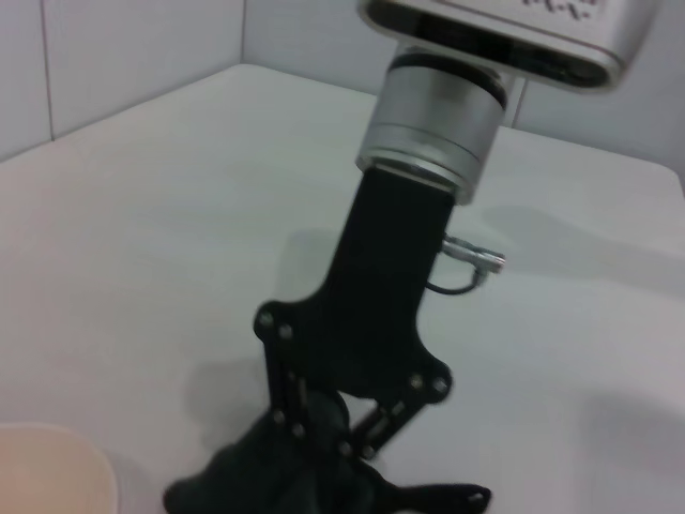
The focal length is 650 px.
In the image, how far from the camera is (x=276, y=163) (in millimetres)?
650

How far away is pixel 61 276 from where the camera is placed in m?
0.438

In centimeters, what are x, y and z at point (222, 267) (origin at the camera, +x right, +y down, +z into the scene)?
(-8.3, 0.5, 47.7)

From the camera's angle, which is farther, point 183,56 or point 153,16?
point 183,56

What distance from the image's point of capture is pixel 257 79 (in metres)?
0.870

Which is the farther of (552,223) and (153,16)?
(153,16)

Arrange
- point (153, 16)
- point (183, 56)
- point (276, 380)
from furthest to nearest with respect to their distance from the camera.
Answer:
point (183, 56) → point (153, 16) → point (276, 380)

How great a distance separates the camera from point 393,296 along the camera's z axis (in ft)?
0.829

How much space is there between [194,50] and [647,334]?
60.3 cm

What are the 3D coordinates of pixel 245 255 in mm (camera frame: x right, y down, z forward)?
(-68, -4, 495)

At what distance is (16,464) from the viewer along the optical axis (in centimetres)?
22.6

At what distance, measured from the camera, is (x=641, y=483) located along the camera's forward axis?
35.9cm

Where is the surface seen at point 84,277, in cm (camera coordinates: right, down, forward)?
(-16.9, 1.2, 44.1)

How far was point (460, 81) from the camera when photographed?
24.2cm

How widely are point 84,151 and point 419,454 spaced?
0.427m

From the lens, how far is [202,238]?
1.663 feet

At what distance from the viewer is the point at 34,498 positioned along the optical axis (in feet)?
0.747

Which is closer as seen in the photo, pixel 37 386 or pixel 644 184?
pixel 37 386

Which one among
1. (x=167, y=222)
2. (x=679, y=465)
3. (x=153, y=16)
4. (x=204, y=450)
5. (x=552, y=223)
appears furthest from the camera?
(x=153, y=16)

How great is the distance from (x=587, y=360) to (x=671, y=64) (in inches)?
19.24

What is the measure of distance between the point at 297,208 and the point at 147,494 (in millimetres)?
315

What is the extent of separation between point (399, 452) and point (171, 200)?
1.005ft

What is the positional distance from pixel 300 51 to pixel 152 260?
524mm
